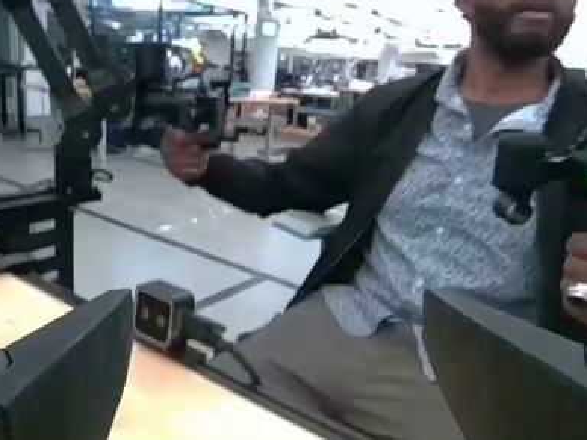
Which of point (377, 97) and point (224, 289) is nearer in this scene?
point (377, 97)

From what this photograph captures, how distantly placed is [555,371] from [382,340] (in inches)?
30.73

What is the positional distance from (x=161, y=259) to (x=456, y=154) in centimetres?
239.7

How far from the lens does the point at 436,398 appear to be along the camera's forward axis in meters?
0.723

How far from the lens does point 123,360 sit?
0.311 ft

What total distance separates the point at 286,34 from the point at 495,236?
472.1cm

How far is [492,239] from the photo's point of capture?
723 mm

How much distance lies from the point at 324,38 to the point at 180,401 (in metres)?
5.044

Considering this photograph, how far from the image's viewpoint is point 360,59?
4.991 m

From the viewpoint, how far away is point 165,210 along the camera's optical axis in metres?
3.874

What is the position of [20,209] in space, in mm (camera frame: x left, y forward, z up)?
(413, 699, 16)

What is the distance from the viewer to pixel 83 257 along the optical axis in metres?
2.769

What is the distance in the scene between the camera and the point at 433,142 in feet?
2.471

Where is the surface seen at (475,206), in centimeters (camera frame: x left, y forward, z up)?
(-25.4, 72.4, 1.9)

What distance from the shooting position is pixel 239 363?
38.0 cm

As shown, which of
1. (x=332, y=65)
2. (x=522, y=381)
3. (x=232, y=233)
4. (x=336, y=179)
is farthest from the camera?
(x=332, y=65)

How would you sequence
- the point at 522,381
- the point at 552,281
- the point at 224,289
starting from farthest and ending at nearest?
the point at 224,289 > the point at 552,281 > the point at 522,381

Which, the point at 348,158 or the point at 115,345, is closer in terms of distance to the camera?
the point at 115,345

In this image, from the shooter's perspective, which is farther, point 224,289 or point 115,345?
point 224,289

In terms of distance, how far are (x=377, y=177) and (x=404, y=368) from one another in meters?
0.300

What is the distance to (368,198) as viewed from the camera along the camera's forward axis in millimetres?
819

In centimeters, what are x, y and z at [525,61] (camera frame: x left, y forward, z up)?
(-30.4, 68.6, 21.0)

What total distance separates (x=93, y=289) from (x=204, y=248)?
0.880 meters
